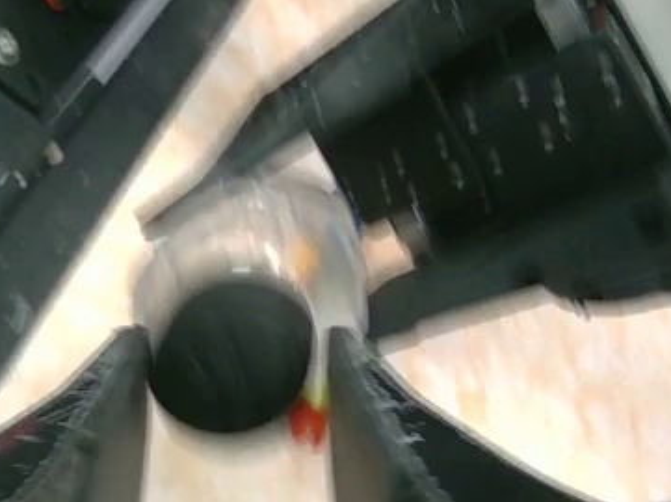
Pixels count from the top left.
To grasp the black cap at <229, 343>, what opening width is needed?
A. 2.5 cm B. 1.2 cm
A. 2.5 cm
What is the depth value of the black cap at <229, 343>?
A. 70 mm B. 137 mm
B. 137 mm
